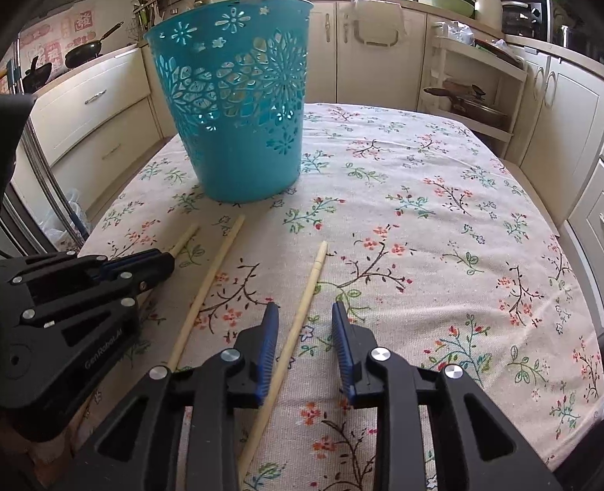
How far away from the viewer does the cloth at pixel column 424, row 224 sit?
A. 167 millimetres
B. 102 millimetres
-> A
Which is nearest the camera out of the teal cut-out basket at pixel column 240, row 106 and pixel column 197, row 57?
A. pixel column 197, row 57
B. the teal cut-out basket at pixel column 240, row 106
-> A
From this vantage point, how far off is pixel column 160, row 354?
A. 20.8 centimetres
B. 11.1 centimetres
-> B
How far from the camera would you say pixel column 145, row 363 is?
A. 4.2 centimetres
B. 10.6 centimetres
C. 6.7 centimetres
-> B
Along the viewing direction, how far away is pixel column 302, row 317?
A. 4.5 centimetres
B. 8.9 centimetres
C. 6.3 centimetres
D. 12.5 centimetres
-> D
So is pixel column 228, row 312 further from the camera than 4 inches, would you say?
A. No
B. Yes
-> B
